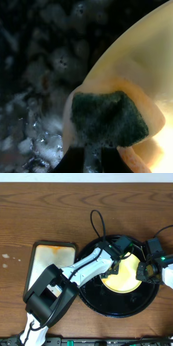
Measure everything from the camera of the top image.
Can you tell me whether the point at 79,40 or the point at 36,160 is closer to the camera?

That's the point at 79,40.

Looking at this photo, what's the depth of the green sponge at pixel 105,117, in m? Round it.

Looks like 0.08 m.

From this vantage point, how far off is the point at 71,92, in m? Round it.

Close to 0.10 m.

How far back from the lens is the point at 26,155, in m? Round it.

I'd estimate 0.11 m.

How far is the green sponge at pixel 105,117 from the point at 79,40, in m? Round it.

Just about 0.05 m.

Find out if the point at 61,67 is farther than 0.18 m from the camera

no

